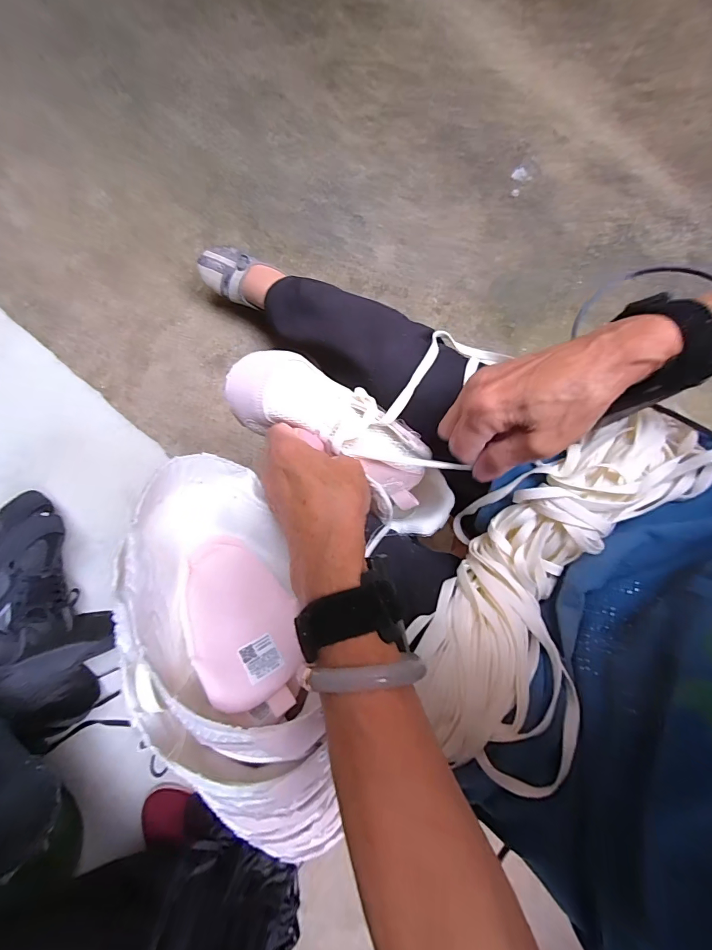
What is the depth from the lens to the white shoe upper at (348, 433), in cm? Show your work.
Edge pixels: (238, 360), (451, 511)
True size across the line of sight: about 21.8 cm
Size in the image = sqrt((451 - 238)^2 + (511 - 360)^2) = 261 px
Focal length: about 390 px
Depth = focal length * true size / size in the image = 390 * 21.8 / 261 = 32.6 cm
